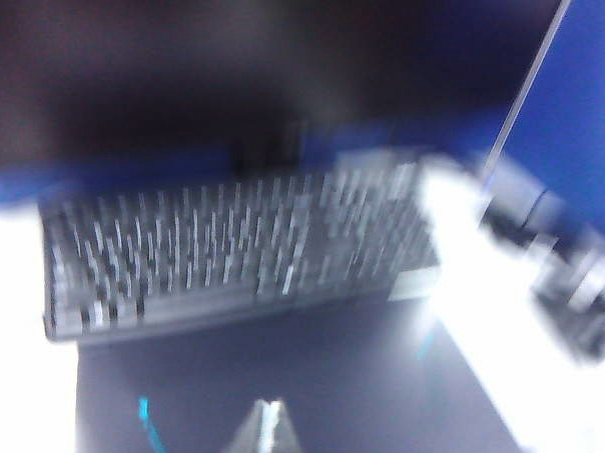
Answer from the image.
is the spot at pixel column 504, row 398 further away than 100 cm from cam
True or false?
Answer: false
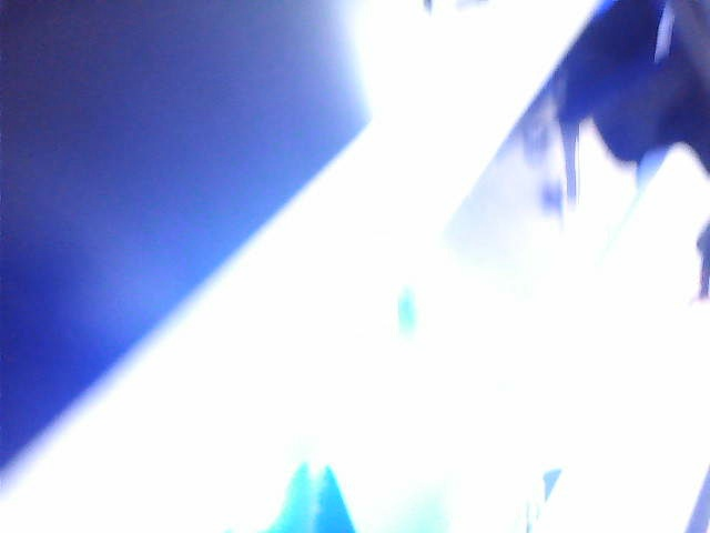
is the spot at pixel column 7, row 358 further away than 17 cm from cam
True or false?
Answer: false
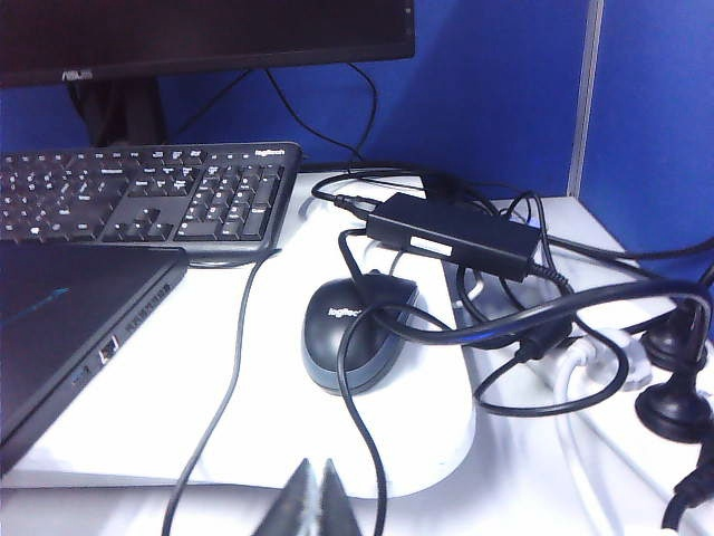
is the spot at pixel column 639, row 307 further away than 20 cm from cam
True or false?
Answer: true
